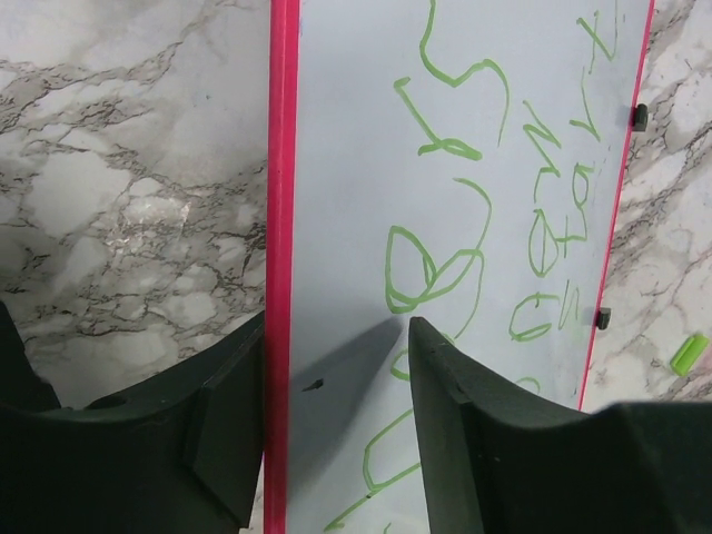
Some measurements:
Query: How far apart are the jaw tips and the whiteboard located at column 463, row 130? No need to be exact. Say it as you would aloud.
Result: eight centimetres
